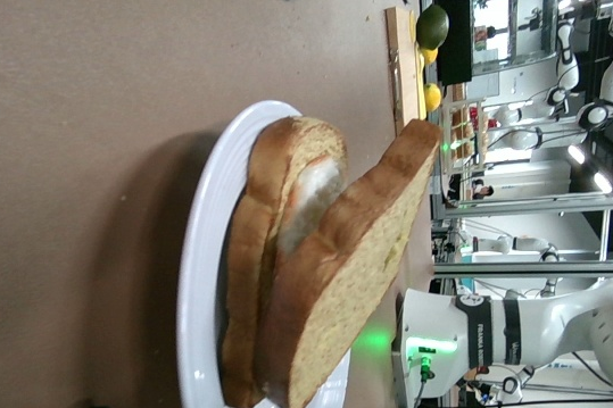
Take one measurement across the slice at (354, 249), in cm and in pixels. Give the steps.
Actual size ~ 15.6 cm
Endpoints: (261, 387), (438, 128)
Size in pixels = sqrt((438 - 261)**2 + (387 - 128)**2) = 314 px
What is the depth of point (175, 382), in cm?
19.8
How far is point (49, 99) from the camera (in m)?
0.14
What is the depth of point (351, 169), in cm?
49.6
